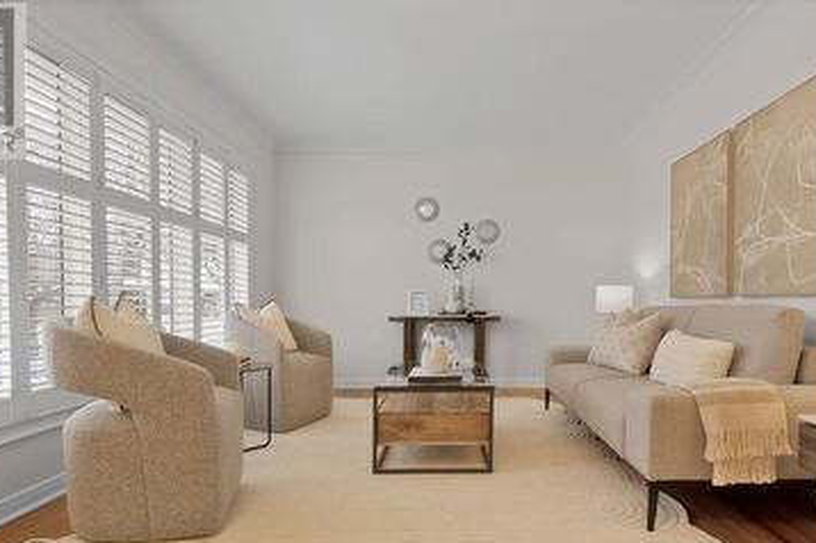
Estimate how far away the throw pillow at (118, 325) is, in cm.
205.9
